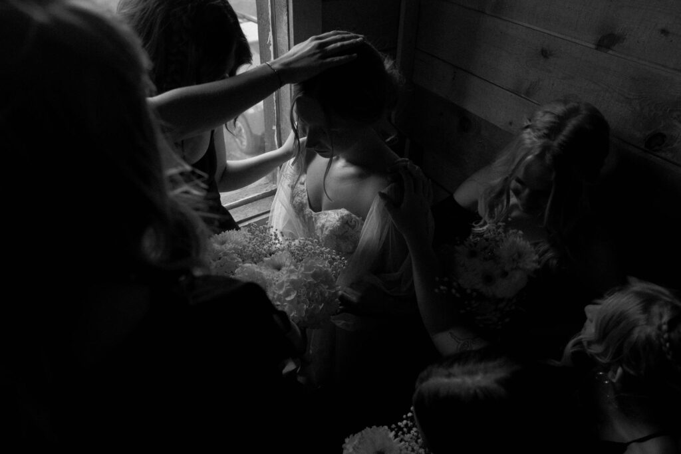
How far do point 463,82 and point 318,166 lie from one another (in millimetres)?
626

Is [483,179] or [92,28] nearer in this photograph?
[92,28]

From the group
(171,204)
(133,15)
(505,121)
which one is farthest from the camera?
(505,121)

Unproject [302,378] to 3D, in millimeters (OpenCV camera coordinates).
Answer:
(-136, 539, 1679)

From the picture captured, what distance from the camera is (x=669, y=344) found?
2.93 feet

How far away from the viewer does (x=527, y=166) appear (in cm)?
122

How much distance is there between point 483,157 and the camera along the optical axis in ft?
5.68

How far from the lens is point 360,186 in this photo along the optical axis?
136 centimetres

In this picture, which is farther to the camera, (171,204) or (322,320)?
(322,320)

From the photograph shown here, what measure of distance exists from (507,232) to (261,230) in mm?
665

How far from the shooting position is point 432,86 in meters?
1.82

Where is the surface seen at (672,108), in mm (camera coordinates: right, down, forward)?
(792, -284, 1127)

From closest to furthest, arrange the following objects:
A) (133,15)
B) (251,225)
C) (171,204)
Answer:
(171,204) → (133,15) → (251,225)

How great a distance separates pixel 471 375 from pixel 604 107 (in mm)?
868

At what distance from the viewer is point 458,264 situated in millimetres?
1231

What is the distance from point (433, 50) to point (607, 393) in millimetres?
1276

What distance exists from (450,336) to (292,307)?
0.43 meters

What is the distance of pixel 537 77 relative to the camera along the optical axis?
142 cm

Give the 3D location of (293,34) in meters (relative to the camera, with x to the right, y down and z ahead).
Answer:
(-0.15, -0.62, 1.52)

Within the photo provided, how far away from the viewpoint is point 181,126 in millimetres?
1030

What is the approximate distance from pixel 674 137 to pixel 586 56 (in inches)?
12.2

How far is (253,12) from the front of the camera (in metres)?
1.69

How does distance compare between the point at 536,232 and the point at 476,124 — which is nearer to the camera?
the point at 536,232
